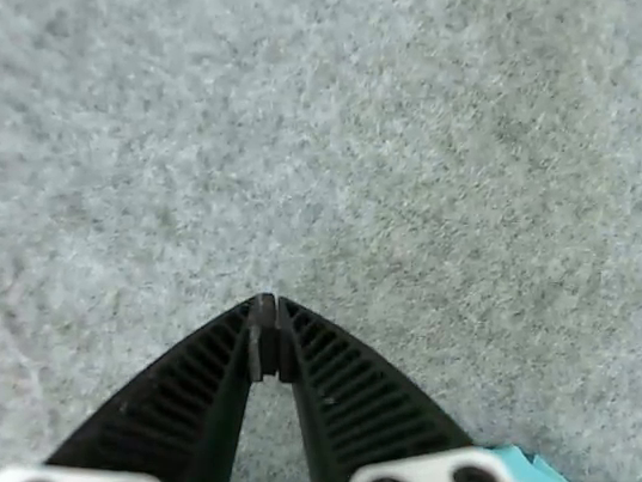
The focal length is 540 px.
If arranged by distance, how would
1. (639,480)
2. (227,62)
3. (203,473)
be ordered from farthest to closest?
(639,480) > (227,62) > (203,473)

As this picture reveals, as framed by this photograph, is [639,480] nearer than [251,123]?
No

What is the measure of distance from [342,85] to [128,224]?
0.07 meters

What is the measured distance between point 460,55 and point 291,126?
5.4 centimetres

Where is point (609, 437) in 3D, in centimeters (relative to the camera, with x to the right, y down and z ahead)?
(9.8, 6.7, 19.4)

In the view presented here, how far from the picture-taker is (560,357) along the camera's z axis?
185mm

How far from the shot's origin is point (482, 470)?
3.07 inches

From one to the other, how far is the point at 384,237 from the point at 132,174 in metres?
0.07

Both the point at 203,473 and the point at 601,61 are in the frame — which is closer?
the point at 203,473

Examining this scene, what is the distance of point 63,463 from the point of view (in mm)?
77

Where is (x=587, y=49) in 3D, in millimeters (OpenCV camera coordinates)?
(81, -58, 167)

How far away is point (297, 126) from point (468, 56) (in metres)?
0.05

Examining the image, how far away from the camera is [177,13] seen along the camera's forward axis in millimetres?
135

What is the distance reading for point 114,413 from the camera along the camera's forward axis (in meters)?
0.09

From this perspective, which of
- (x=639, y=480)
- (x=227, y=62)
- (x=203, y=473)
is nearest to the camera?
(x=203, y=473)

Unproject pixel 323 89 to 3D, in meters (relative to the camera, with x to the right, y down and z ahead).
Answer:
(0.001, -0.042, 0.149)

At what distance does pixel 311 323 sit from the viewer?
0.383 ft

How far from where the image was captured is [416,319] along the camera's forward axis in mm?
170

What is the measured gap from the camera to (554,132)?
0.17m

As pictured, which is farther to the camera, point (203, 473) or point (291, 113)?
point (291, 113)

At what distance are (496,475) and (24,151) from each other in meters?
0.13

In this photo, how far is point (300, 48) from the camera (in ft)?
0.47
